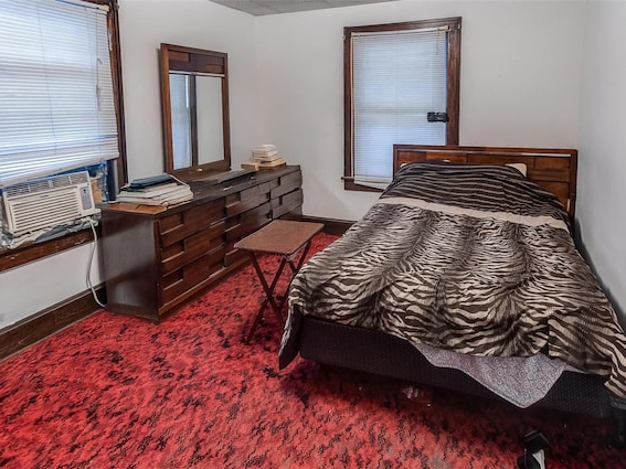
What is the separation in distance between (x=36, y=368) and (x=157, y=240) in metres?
0.89

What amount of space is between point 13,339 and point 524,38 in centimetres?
390

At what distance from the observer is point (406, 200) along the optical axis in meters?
3.49

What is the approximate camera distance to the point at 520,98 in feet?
12.8

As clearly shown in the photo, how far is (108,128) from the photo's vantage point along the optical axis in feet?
10.2

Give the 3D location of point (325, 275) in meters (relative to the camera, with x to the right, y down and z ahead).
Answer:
(0.05, 0.18, 2.22)

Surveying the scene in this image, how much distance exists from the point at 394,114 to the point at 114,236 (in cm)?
251

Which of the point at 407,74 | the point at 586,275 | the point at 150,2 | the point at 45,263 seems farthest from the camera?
the point at 407,74

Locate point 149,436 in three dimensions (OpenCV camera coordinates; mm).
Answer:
(-650, 804, 2008)

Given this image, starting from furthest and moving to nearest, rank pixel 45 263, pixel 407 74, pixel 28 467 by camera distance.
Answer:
pixel 407 74
pixel 45 263
pixel 28 467

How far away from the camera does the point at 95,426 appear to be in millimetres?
2066

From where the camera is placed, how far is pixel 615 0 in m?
2.65

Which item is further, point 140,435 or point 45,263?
point 45,263

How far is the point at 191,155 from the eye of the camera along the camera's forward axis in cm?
392

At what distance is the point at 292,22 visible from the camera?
4.58 meters

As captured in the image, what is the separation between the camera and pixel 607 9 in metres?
2.85

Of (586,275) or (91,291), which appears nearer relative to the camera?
(586,275)

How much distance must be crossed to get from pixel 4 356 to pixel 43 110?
1311mm

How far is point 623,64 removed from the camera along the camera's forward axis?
8.09 feet

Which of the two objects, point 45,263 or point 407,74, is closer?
point 45,263

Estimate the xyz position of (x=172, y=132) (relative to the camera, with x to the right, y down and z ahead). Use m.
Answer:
(-1.02, -0.74, 3.66)

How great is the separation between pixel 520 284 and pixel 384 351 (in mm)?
618

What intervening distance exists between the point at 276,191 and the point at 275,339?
72.7 inches
